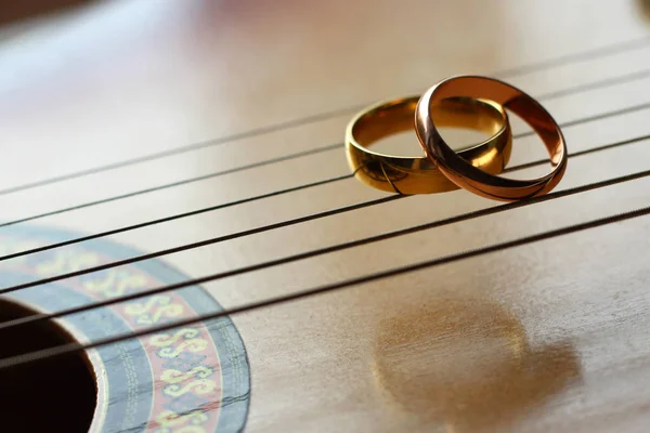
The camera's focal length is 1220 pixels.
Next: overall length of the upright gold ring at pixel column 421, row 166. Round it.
0.02 m
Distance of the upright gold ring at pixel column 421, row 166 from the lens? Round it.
0.15 m
